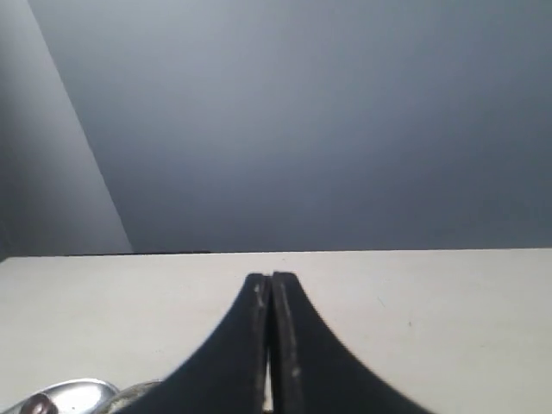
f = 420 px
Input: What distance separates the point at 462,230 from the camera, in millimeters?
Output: Roughly 962 mm.
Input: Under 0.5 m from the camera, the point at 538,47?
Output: no
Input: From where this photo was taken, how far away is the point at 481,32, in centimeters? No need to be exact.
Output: Looks like 79 cm.
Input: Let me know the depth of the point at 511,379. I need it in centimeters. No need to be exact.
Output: That's 44 cm.
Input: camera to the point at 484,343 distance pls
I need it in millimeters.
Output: Estimated at 497 mm.
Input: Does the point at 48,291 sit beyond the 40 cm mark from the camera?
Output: yes
